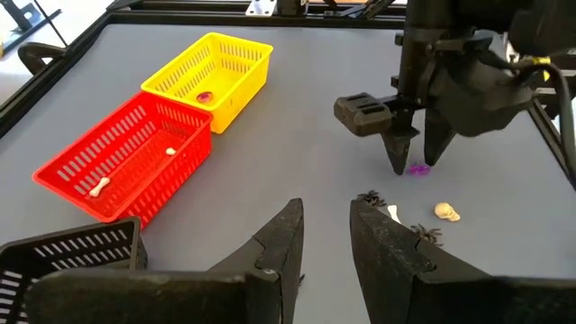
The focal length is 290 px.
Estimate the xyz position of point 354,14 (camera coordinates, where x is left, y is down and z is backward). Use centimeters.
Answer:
(-11.9, -28.1, -54.3)

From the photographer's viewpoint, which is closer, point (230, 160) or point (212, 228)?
point (212, 228)

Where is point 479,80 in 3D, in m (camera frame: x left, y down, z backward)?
(-0.145, -0.065, -0.222)

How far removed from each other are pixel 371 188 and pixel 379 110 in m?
0.106

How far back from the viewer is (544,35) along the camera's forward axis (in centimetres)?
16.4

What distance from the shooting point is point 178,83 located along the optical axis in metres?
0.409

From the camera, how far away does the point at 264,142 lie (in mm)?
376

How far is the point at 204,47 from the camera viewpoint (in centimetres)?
43.8

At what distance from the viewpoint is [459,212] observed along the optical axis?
30.6 centimetres

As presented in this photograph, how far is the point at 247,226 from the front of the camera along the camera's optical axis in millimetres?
304

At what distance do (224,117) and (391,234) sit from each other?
0.320m

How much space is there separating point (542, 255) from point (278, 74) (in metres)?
0.394

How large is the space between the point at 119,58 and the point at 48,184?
1.058ft

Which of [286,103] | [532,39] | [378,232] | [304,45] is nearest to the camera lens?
[378,232]

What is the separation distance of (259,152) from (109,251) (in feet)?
0.617

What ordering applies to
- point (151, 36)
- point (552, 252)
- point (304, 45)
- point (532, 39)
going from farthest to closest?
point (151, 36), point (304, 45), point (552, 252), point (532, 39)

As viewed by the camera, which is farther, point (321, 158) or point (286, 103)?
point (286, 103)

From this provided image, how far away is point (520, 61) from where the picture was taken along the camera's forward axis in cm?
22.7

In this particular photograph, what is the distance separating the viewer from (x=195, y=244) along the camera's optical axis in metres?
0.293

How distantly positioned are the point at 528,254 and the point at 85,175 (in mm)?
466

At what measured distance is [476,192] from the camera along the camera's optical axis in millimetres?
321

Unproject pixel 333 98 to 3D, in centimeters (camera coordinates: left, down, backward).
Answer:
(-6.2, -9.6, -42.4)

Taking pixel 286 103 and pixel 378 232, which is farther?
pixel 286 103
